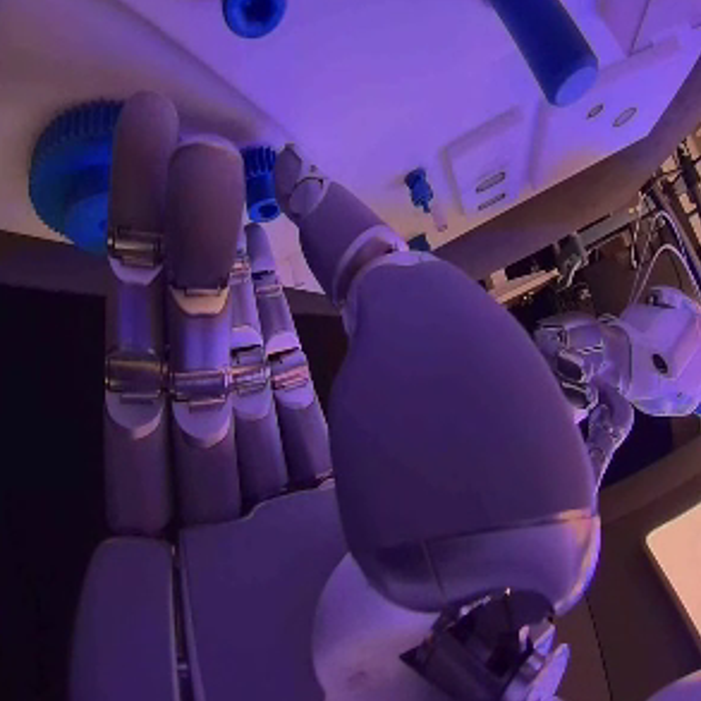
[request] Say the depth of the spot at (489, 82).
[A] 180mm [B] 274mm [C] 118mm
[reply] C
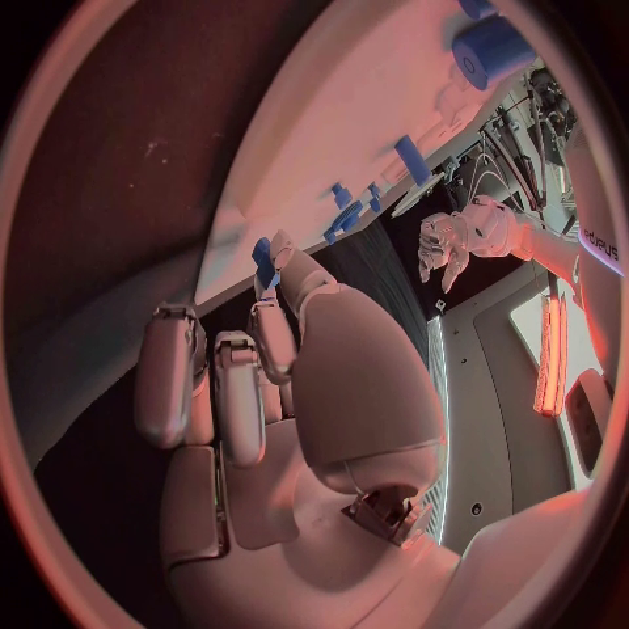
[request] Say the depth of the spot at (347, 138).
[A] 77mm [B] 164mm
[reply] A
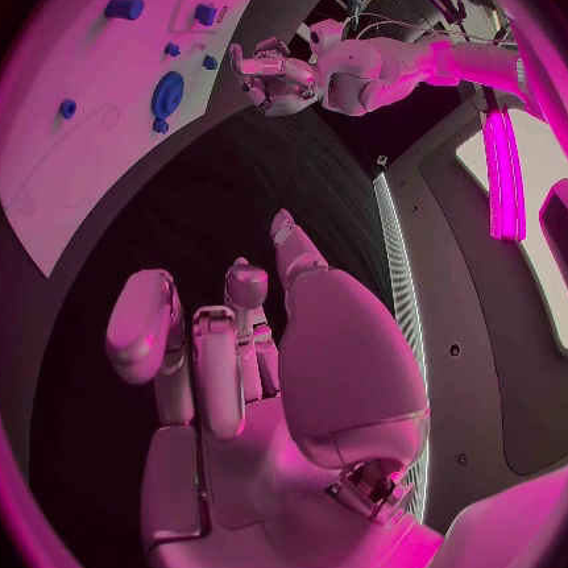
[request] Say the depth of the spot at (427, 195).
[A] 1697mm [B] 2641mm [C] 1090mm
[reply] A
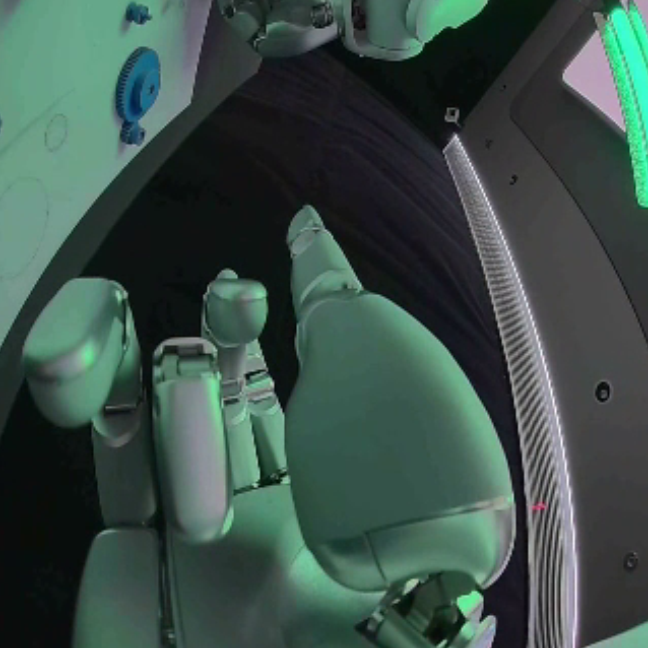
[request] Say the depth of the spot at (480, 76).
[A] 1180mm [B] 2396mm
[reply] B
